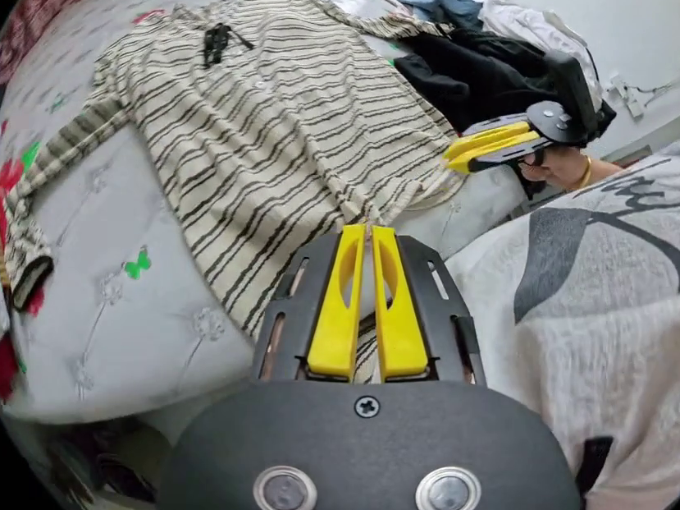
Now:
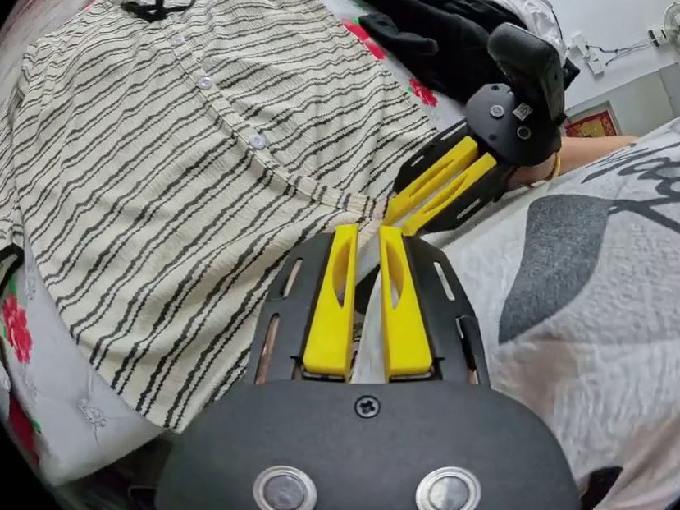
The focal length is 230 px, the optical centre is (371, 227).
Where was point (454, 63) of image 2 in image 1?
[486, 107]
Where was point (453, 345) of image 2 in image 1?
on the gripper
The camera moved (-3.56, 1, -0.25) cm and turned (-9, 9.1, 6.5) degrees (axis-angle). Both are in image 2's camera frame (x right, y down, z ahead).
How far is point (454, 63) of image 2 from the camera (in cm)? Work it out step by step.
Match in image 1: (486, 107)
Lens distortion: too large to triangulate
Estimated depth ≈ 46.6 cm
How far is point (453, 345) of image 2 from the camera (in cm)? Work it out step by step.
Match in image 1: it moves with the camera, so can't triangulate
Estimated depth ≈ 6.6 cm
